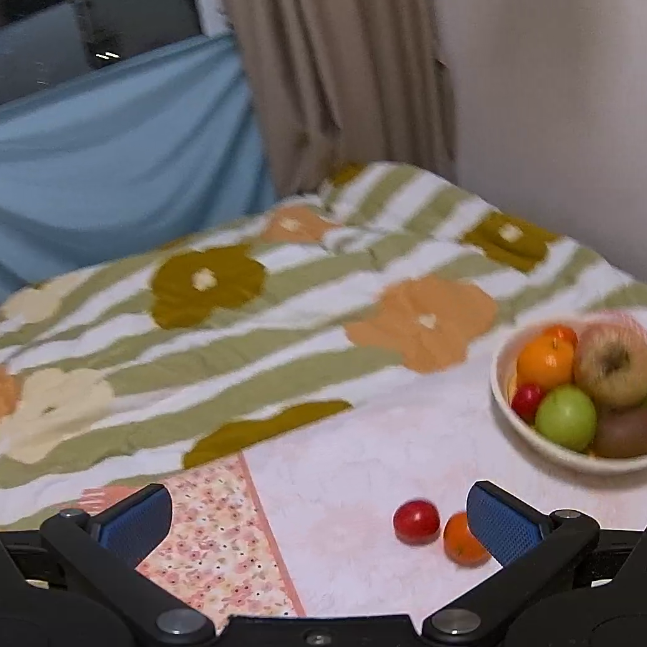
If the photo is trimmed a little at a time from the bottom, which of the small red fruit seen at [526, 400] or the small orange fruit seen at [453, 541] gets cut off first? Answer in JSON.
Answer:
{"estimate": "the small orange fruit"}
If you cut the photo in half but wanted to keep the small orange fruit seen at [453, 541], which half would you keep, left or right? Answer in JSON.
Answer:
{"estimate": "right"}
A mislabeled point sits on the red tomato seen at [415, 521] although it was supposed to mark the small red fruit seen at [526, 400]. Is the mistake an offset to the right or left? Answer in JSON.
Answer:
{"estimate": "left"}
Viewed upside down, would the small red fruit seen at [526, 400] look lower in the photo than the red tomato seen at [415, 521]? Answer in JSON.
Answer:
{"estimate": "yes"}
